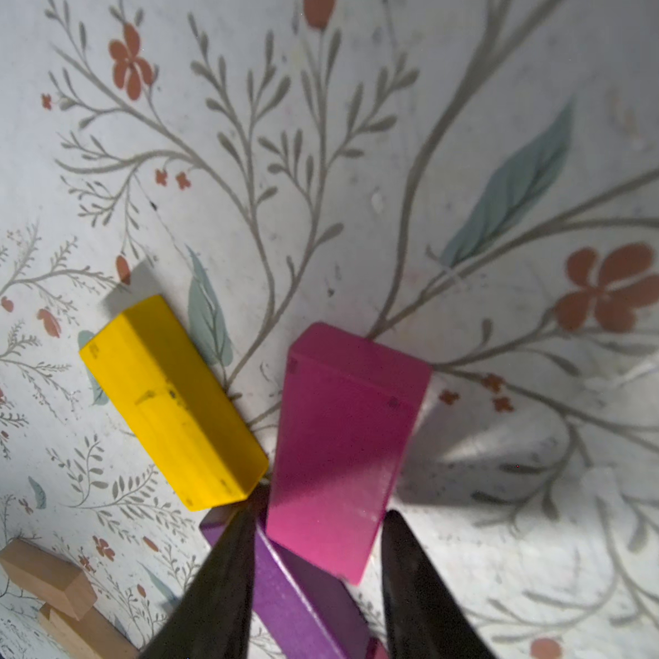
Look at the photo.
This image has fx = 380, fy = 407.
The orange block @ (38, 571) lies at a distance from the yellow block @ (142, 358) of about 0.229 metres.
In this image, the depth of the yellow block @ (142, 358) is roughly 0.101 metres.
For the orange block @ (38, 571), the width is 0.027 metres.
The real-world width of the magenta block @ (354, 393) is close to 0.028 metres.
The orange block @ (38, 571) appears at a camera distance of 0.233 metres.
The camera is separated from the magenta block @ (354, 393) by 0.076 metres.
